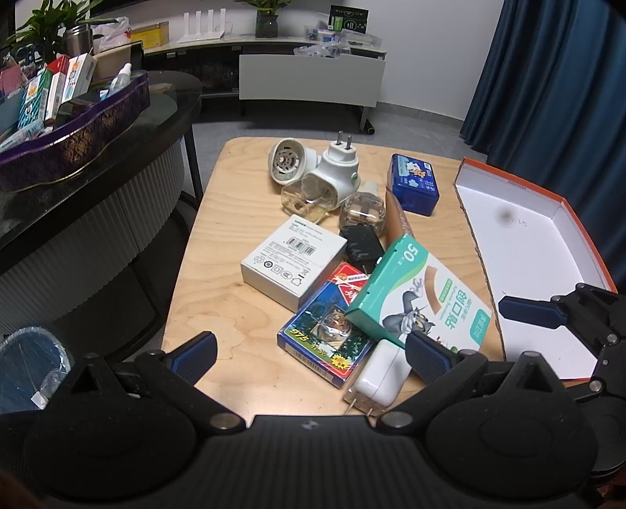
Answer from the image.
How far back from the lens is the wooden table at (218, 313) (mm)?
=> 222
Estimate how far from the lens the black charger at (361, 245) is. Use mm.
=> 257
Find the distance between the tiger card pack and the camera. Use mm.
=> 199
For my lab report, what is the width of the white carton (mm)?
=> 61
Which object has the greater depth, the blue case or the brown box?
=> blue case
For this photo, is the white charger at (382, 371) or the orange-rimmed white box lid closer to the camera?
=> white charger
